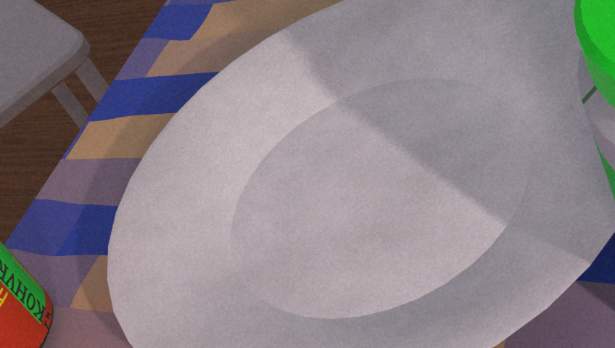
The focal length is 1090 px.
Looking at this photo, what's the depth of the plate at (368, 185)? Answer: roughly 380 mm
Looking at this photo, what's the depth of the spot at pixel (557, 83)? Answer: roughly 367 mm
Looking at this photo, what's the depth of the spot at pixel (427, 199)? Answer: roughly 364 mm
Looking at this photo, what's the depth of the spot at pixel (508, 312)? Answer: roughly 302 mm
